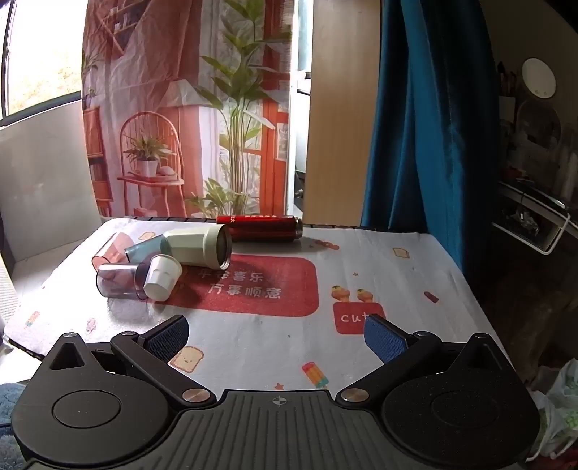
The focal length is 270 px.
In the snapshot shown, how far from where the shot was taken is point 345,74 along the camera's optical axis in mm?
690

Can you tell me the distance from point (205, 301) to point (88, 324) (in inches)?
8.91

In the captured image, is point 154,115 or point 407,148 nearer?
point 407,148

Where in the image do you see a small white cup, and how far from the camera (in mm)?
[162, 277], 431 mm

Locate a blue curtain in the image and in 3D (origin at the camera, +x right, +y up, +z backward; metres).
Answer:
(415, 127), at (0.336, 0.306, -0.546)

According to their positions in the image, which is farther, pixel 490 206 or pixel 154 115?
pixel 154 115

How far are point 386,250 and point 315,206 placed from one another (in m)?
0.45

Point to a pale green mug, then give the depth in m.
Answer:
(197, 246), 0.492 m

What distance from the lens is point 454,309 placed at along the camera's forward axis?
0.44m

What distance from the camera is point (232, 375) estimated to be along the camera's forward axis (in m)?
0.34

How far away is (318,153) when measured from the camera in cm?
90.8

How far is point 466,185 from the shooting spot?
45.1 centimetres

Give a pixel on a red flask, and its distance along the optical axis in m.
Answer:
(262, 228), 0.607 m

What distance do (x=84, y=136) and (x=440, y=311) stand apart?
5.883ft

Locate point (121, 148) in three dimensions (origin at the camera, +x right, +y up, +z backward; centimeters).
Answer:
(-80.4, 53.9, -114.8)

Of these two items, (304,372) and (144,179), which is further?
(144,179)

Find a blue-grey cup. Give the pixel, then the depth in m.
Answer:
(143, 250), 0.483 m

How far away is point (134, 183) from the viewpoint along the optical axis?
49.03 inches

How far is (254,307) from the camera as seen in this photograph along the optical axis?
1.487ft

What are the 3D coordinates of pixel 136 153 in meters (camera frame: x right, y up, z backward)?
(-0.707, 0.495, -1.146)

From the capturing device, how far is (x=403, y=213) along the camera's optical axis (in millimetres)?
692

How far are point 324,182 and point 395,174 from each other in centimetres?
30.6

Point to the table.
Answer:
[397, 289]
